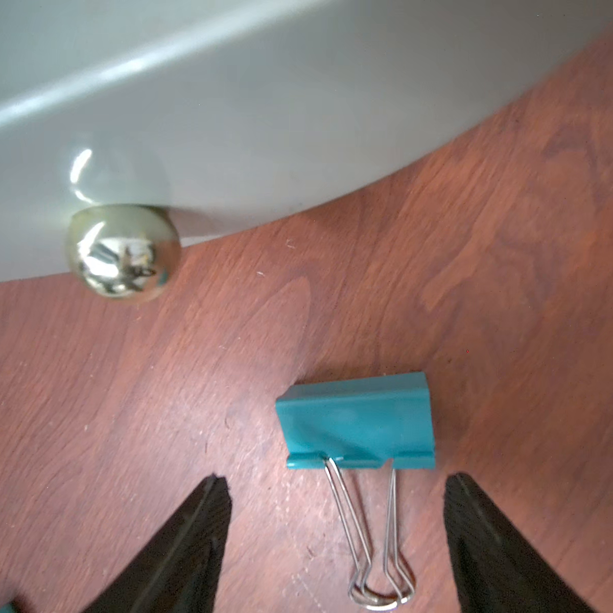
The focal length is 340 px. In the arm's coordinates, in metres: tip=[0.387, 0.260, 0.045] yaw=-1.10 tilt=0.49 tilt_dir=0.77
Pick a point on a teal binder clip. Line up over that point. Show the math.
Teal binder clip: pixel (362, 422)
Where the gripper would land: (352, 462)
Gap right in the picture ≈ 0.004 m
Gap up in the picture ≈ 0.014 m
Picture right, in the arm's axes = (cos(yaw), sin(yaw)) = (cos(-1.10), sin(-1.10)) = (0.454, -0.891)
Picture up, in the arm's axes = (-sin(yaw), cos(yaw)) = (0.891, 0.454)
Move = gap right × picture right + gap up × picture up = 0.004 × (0.454, -0.891) + 0.014 × (0.891, 0.454) = (0.014, 0.003) m
New position = tip + move = (0.387, 0.260) + (0.014, 0.003) = (0.401, 0.263) m
Length of the move = √(0.014² + 0.003²) = 0.014 m
Lined up to begin with (within 0.02 m)? 0.014 < 0.02, so yes
